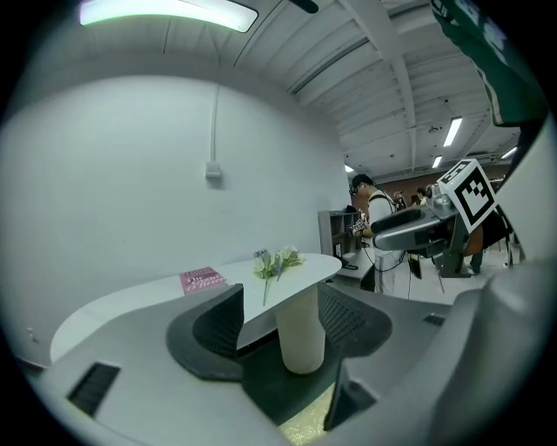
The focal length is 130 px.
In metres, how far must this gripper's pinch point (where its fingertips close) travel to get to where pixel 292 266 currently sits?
0.544

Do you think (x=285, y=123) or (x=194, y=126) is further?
(x=285, y=123)

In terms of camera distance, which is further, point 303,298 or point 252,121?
point 252,121

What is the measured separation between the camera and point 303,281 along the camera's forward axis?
45.4cm

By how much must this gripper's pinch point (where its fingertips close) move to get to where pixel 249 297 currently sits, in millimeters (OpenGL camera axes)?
(-99, -191, -270)

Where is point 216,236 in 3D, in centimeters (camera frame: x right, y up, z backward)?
(-35.8, -9.0, -72.0)

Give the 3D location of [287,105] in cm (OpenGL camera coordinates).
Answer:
(10.8, 126.7, -116.5)

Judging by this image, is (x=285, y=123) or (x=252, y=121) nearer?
(x=252, y=121)

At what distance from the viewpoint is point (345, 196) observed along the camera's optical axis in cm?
174.3

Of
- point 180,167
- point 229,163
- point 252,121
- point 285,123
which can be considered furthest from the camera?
point 285,123

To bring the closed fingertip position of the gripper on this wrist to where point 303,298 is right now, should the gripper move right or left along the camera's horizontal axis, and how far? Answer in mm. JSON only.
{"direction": "right", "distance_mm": 102}

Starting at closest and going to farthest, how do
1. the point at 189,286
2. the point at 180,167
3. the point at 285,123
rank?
the point at 189,286
the point at 180,167
the point at 285,123

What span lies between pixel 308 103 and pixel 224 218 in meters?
1.664

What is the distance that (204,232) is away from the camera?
2.239 ft

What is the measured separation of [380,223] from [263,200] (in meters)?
0.788

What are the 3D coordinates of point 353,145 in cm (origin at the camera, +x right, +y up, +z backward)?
(177.3, 175.9, -256.7)

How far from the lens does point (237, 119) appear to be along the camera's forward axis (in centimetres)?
82.0

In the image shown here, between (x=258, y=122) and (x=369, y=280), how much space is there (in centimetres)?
194.6

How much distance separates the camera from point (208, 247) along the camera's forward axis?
68.8cm

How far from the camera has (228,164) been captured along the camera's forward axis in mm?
783

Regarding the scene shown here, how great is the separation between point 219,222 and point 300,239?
69.0 centimetres

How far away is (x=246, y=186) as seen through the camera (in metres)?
0.854

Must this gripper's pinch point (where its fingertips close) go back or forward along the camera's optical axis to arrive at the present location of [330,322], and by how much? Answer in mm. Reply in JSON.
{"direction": "back", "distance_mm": 36}

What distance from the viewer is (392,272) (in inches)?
40.45

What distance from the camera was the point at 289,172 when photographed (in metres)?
1.101

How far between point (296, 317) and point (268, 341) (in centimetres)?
66.0

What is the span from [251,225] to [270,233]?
6.13 inches
